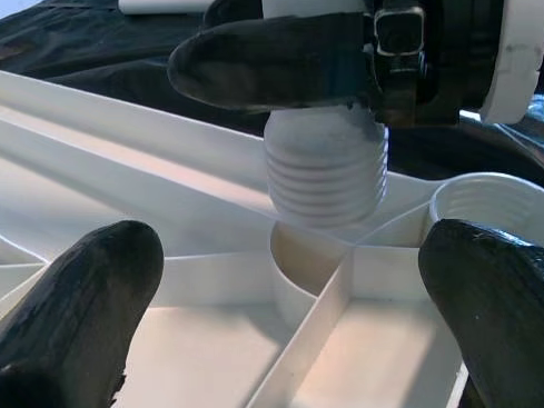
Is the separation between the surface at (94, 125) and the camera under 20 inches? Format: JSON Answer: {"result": true}
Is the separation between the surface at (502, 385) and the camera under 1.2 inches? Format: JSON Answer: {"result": false}
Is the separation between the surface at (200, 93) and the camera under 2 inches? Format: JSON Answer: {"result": false}
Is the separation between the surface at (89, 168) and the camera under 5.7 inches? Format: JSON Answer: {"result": false}
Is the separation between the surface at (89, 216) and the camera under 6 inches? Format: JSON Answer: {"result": false}
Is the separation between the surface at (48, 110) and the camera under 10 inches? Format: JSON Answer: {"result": false}
